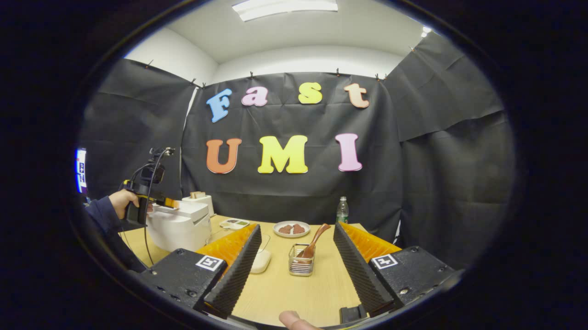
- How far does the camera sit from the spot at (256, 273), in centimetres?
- 33.0 centimetres
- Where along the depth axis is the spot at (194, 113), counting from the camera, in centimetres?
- 101.4 centimetres
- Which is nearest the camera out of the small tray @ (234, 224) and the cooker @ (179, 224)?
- the cooker
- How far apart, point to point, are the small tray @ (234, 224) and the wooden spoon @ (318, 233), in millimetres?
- 548 millimetres
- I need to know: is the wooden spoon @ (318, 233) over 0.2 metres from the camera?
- yes
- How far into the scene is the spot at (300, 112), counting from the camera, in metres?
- 1.011 metres
